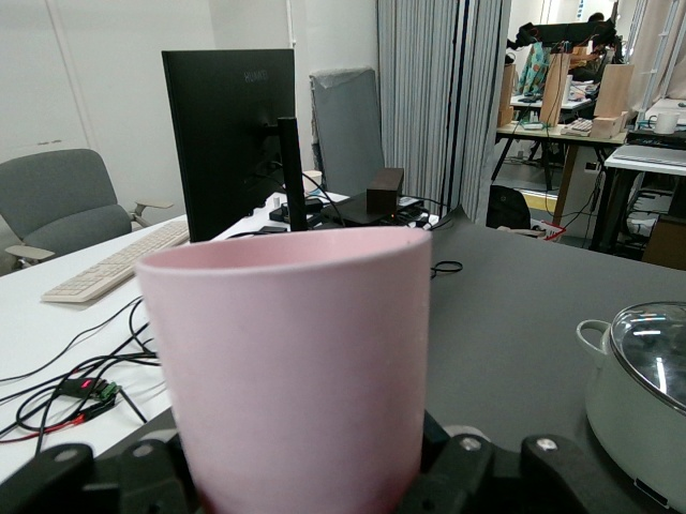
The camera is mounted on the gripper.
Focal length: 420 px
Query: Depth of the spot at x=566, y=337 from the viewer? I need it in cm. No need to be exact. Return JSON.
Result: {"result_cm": 71}
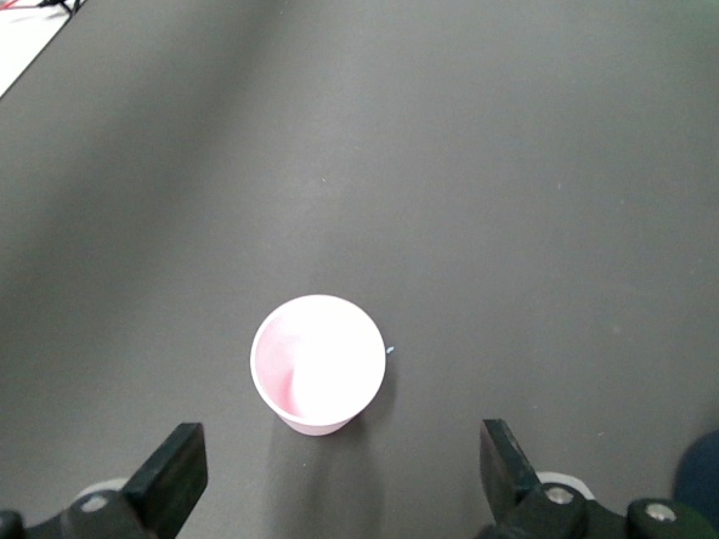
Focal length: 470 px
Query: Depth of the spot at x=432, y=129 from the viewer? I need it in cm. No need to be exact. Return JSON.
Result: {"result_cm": 49}
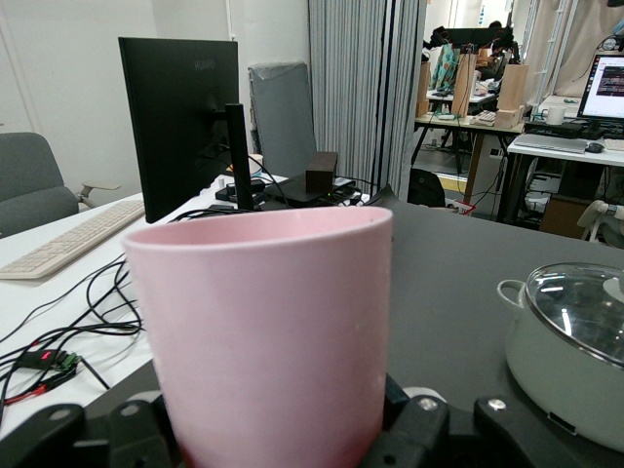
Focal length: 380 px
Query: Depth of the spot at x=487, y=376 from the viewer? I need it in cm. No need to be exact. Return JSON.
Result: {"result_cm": 57}
